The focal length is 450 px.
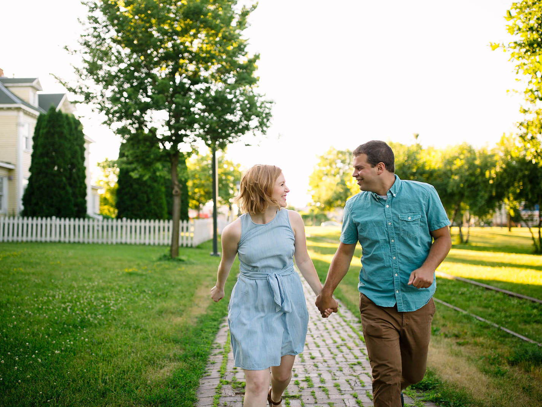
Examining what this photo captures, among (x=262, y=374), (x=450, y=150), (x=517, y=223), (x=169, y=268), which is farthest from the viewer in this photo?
(x=517, y=223)

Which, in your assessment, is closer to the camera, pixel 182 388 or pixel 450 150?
pixel 182 388

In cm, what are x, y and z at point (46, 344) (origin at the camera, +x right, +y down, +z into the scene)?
(-267, 168, 539)

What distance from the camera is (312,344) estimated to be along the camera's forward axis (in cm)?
636

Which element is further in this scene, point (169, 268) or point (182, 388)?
point (169, 268)

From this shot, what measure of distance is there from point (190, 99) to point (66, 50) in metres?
4.29

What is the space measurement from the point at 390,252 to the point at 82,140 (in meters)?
26.8

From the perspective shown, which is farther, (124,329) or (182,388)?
(124,329)

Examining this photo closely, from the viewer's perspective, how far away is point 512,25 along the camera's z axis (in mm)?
6941

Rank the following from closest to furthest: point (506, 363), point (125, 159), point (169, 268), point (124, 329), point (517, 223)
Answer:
point (506, 363)
point (124, 329)
point (169, 268)
point (125, 159)
point (517, 223)

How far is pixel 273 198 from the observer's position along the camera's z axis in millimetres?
3385

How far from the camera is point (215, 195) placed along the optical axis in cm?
1900

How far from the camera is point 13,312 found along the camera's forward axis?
6755 millimetres

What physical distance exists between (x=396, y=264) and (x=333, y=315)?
5.35 meters

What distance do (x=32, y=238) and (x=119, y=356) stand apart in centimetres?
1967

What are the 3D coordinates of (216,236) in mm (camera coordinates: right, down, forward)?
(-2264, 1371, 18780)

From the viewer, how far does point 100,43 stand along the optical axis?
14.3 m

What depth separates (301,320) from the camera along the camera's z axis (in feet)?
11.4

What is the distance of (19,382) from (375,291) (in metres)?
3.41

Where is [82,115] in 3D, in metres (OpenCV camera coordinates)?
(-6.23, -2.90, 15.02)

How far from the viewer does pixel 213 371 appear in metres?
5.08

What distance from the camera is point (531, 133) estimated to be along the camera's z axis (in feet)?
29.4

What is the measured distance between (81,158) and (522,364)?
26.2 meters
